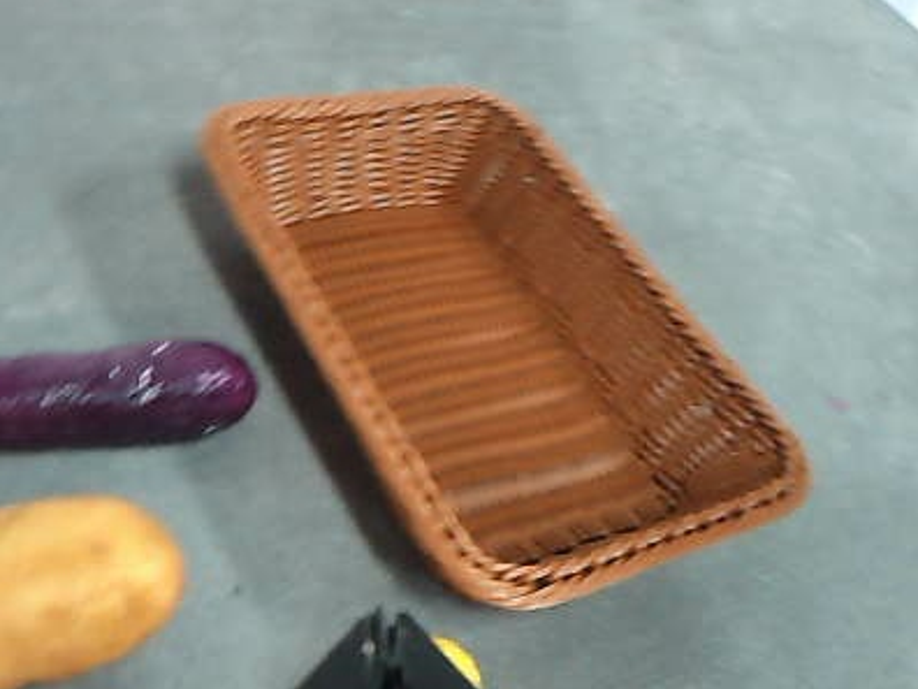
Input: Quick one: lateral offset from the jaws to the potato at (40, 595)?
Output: 4.4 in to the left
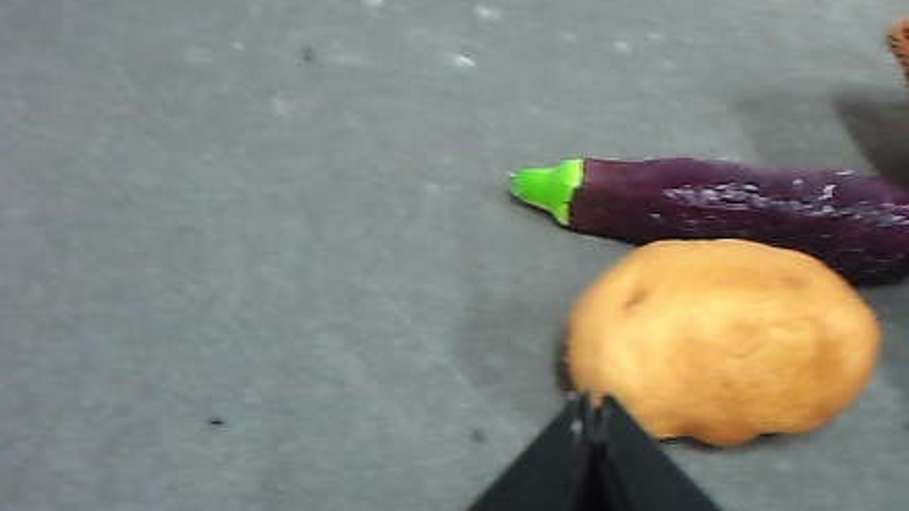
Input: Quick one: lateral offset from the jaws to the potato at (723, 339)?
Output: 1.4 in to the right
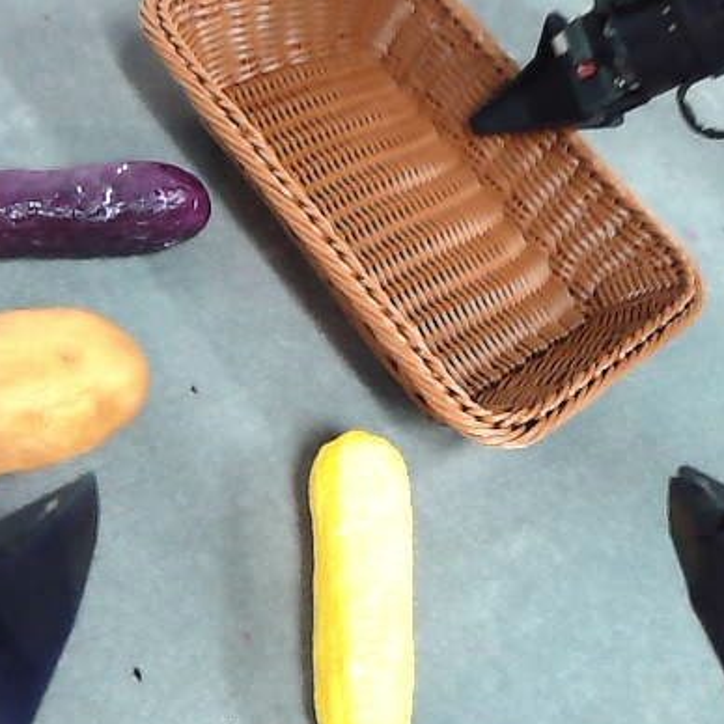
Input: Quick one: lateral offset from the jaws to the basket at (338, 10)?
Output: 1.2 in to the left
